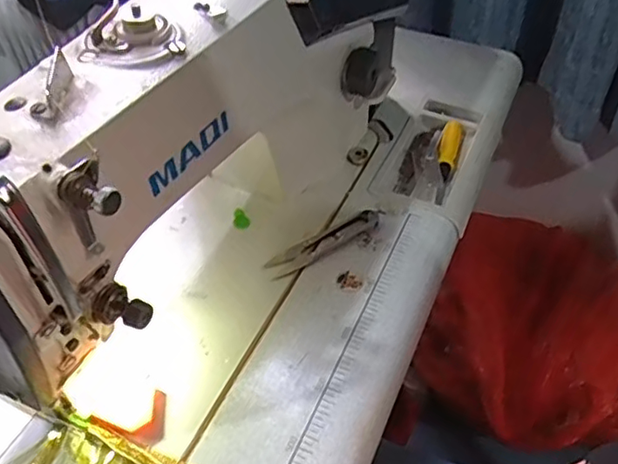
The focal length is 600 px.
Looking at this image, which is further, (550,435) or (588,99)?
(550,435)

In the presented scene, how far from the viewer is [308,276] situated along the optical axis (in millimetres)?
524

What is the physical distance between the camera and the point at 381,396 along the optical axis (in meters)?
0.45

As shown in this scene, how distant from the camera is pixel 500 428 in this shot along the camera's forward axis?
0.97 metres

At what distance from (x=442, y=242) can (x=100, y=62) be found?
13.49 inches

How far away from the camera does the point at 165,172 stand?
368mm

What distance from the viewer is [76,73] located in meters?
0.35

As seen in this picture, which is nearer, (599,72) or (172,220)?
(172,220)

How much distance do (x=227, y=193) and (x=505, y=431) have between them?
2.162 feet

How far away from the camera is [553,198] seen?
131.2cm

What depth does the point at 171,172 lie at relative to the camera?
1.221 ft

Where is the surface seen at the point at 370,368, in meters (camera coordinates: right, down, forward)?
(0.048, 0.107, 0.466)

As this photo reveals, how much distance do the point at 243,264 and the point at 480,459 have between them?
816 mm

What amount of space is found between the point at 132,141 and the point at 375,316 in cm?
25.0

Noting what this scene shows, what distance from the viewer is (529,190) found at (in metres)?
1.30

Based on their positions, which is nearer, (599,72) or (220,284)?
(220,284)

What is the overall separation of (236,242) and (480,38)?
1.869 ft

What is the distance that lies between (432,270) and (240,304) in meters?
0.18

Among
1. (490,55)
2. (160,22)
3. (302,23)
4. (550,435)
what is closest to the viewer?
(160,22)

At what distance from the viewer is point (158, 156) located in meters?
0.36

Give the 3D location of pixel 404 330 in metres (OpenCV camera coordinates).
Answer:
(0.080, 0.082, 0.494)

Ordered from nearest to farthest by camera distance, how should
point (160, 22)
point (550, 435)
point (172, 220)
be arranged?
1. point (160, 22)
2. point (172, 220)
3. point (550, 435)

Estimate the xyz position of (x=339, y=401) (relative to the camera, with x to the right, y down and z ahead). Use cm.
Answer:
(2.3, 12.7, 44.4)
